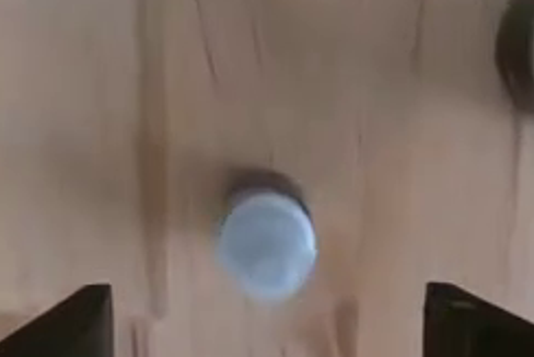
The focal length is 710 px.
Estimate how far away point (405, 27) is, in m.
0.152
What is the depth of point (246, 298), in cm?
16.3
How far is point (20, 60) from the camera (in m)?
0.158
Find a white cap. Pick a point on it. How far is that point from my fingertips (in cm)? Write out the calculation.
Where the fingertips would meet: pixel (277, 309), depth ≈ 10.9 cm
White cap: pixel (268, 244), depth ≈ 12.5 cm
Forward = object depth - fingertip depth = 12.5 - 10.9 = 1.6 cm
Right of the fingertips ≈ 0.0 cm
Down from the fingertips ≈ -0.9 cm
Total distance = sqrt(forward^2 + right^2 + down^2) = sqrt(1.6^2 + 0.0^2 + (-0.9)^2) = 1.8 cm
